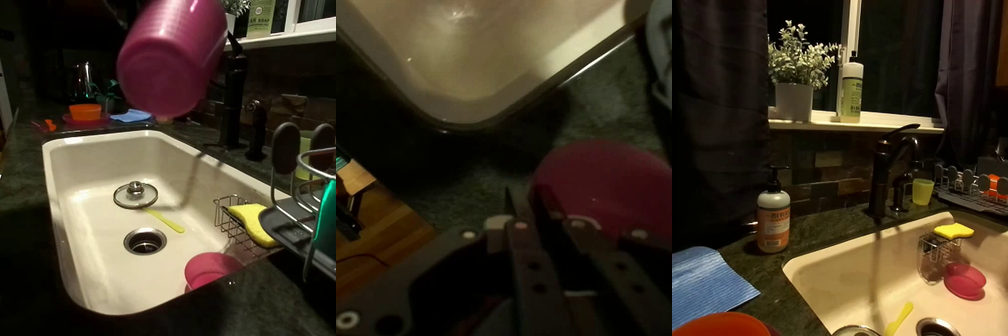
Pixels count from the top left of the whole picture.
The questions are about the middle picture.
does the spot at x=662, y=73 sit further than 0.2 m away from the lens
Yes.

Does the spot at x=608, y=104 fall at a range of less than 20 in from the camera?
Yes.

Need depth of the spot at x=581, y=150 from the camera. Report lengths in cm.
19.1 cm.

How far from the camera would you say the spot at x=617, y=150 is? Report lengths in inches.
7.7 in.

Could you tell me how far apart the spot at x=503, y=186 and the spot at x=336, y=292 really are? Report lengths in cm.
206.3 cm.

